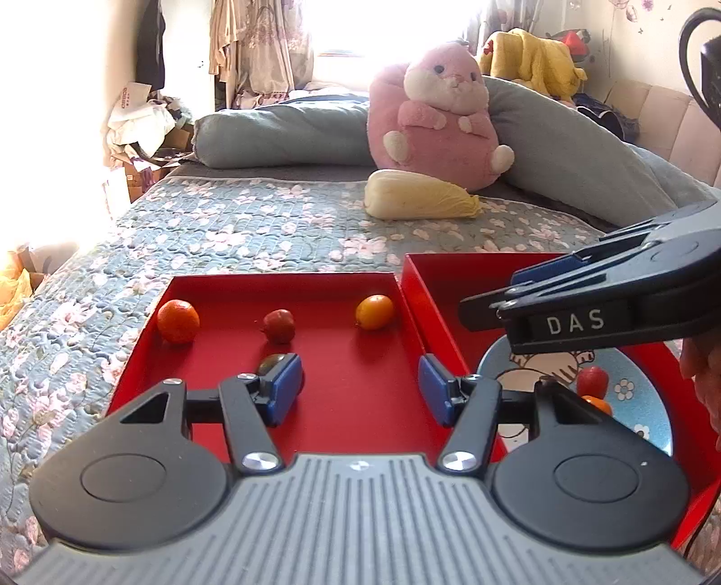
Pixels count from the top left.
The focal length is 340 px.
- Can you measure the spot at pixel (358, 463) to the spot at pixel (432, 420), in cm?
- About 19.6 centimeters.
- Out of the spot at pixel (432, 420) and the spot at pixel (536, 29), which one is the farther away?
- The spot at pixel (536, 29).
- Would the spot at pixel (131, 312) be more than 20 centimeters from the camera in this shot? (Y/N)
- Y
